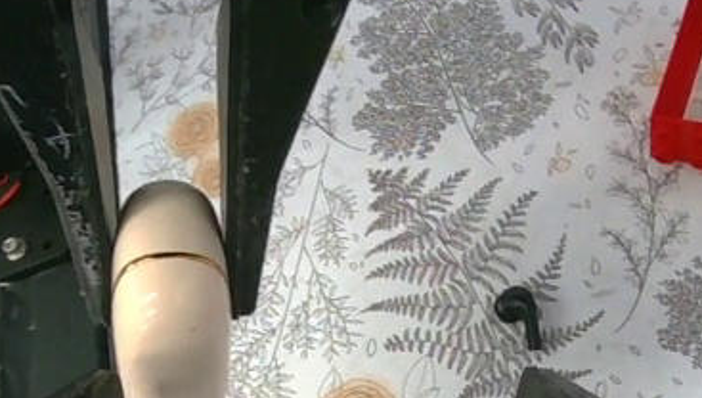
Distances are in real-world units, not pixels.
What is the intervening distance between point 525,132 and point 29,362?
0.29 metres

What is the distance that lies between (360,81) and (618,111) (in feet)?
0.47

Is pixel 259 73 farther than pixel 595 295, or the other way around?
pixel 595 295

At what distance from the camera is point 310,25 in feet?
0.45

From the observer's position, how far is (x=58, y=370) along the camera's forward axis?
17.18 inches

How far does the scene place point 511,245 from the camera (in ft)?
1.30

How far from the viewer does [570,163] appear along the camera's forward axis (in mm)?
412

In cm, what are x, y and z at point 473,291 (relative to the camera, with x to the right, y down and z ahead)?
(5.7, 4.4, 39.0)

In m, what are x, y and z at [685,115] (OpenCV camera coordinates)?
(0.159, -0.039, 0.404)

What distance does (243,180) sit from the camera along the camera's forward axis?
0.16 metres

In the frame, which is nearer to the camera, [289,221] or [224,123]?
[224,123]

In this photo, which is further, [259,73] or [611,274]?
[611,274]

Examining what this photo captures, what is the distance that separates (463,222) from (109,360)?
20.2 centimetres

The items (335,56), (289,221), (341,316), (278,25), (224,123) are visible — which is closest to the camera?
(278,25)

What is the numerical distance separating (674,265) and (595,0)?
0.540ft

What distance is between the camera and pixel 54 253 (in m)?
0.48

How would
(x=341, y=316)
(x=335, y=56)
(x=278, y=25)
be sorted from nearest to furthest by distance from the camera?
(x=278, y=25) < (x=341, y=316) < (x=335, y=56)

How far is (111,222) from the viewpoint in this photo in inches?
6.57

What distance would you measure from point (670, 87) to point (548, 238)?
8.8 cm

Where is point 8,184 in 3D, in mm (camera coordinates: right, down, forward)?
(-215, -9, 515)

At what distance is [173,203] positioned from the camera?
163 mm

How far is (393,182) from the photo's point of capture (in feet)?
1.44
